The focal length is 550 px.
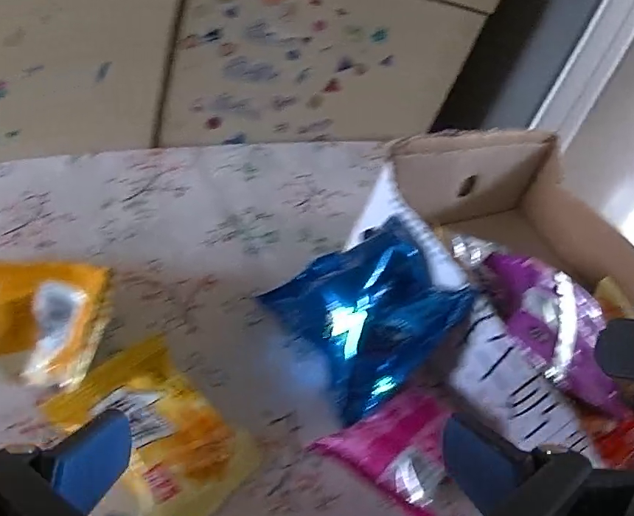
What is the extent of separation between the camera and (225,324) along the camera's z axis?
11.50 inches

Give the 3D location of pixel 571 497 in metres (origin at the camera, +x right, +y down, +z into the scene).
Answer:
(0.042, 0.038, 0.076)

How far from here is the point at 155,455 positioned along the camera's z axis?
0.207m

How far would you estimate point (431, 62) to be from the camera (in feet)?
1.474

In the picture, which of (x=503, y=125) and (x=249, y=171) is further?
(x=503, y=125)

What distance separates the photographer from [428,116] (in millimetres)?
500

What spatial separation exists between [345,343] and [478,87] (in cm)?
40.0

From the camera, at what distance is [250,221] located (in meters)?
0.361

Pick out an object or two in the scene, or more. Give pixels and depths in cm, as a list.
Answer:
- blue foil pack (368, 317): 25.9 cm
- floral tablecloth (15, 207): 30.8 cm
- cream cabinet (147, 15): 30.9 cm
- pink pack (391, 450): 23.3 cm
- yellow pack (177, 450): 21.3 cm

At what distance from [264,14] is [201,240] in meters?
0.160

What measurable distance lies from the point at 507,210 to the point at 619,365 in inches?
12.45

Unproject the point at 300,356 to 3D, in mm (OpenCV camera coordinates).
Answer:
(-9, 53, 292)

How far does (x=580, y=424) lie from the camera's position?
0.751 feet

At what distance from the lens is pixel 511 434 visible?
26.6cm

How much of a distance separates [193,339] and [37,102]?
0.621 ft

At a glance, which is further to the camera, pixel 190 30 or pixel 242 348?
pixel 190 30

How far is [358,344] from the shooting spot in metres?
0.258

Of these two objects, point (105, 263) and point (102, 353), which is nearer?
point (102, 353)
